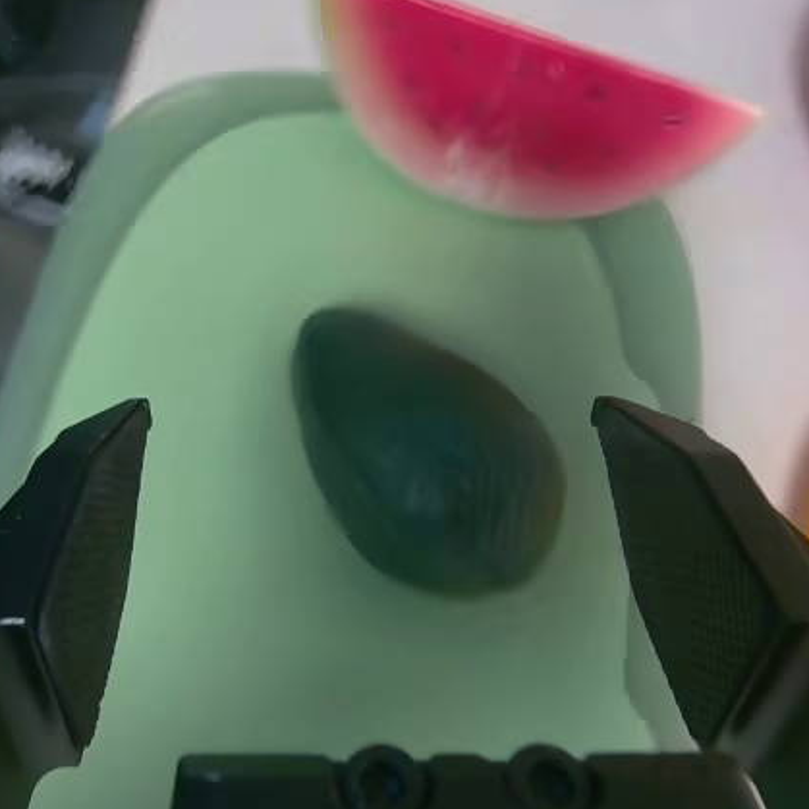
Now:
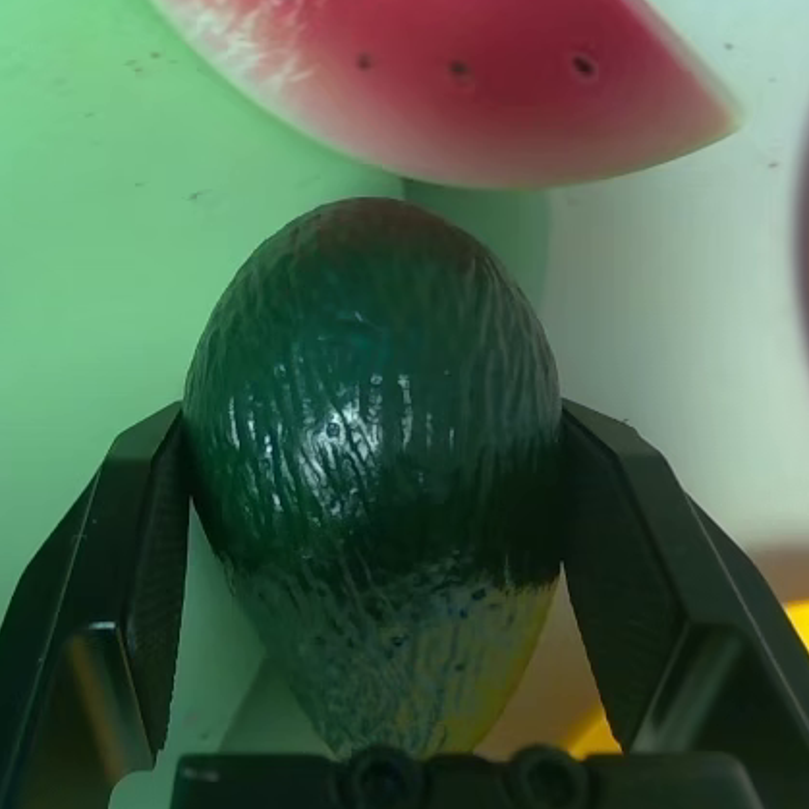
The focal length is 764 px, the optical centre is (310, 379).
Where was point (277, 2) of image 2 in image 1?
[491, 157]
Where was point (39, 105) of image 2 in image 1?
[377, 259]
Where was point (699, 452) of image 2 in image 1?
out of view
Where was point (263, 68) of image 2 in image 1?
[489, 192]
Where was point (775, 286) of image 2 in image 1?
out of view
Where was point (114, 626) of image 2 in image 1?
on the gripper
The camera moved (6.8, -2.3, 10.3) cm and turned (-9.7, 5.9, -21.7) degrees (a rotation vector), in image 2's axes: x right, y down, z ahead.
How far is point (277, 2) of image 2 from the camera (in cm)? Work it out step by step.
Match in image 1: (491, 157)
Lens distortion: small
Corrected for the turn = (491, 157) rotated by (9.7, -5.9, 21.7) degrees = (515, 92)
Parallax in x = 515 - 277 = 238 px
Pixels from centre = 515 - 310 = 205 px
Depth = (focal length * move right - pixels from centre * move ahead) / parallax = (764 * 6.8 - 205 * 10.3) / 238 = (5195.2 - 2111.5) / 238 = 3083.7 / 238 = 13.0 cm
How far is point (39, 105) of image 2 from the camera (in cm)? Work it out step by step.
Match in image 1: (377, 259)
Lens distortion: small
Corrected for the turn = (377, 259) rotated by (9.7, -5.9, 21.7) degrees = (367, 146)
Parallax in x = 367 - 39 = 328 px
Pixels from centre = 367 - 310 = 57 px
Depth = (focal length * move right - pixels from centre * move ahead) / parallax = (764 * 6.8 - 57 * 10.3) / 328 = (5195.2 - 587.1) / 328 = 4608.1 / 328 = 14.0 cm
